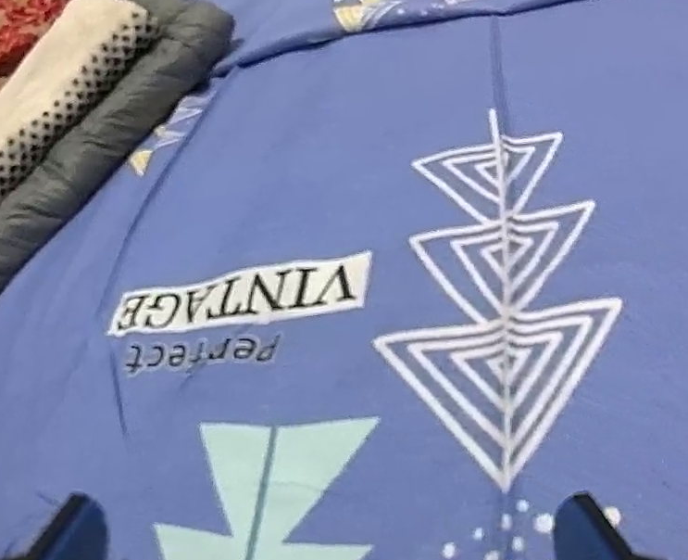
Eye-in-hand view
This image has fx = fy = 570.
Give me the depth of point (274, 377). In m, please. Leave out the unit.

0.255

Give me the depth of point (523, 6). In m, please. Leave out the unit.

0.389

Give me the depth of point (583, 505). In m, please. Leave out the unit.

0.098

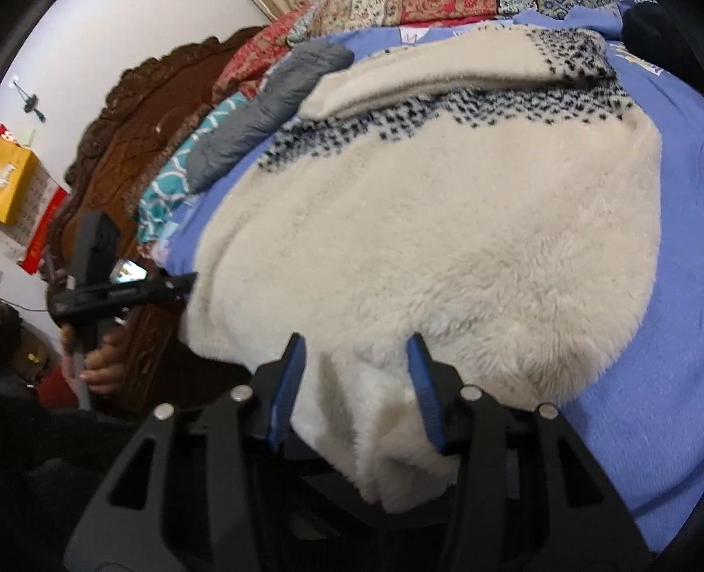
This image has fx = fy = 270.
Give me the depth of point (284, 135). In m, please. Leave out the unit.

0.327

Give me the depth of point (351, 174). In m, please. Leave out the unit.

0.202

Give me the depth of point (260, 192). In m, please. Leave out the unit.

0.286

